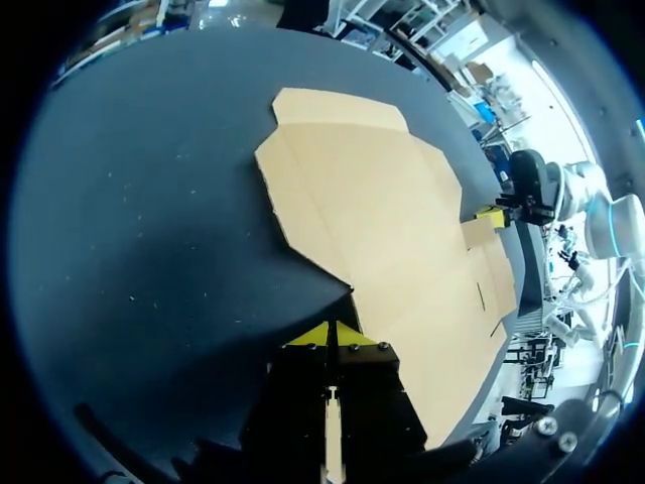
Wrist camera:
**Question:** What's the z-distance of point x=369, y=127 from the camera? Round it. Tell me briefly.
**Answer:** Point x=369, y=127 lies at roughly 0.20 metres from the camera.

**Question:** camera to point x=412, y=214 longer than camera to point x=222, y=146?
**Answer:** yes

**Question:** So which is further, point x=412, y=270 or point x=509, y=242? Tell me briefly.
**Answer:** Checking point x=412, y=270 against point x=509, y=242, the farther from the camera turns out to be point x=509, y=242.

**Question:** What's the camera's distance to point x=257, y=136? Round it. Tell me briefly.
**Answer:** Point x=257, y=136 appears at a camera distance of 0.13 metres.

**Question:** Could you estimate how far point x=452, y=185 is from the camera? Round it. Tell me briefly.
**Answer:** In camera coordinates, point x=452, y=185 has a depth of 0.26 metres.

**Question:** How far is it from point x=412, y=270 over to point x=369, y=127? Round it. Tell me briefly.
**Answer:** Measured in 3D, the distance from point x=412, y=270 to point x=369, y=127 is 0.16 metres.

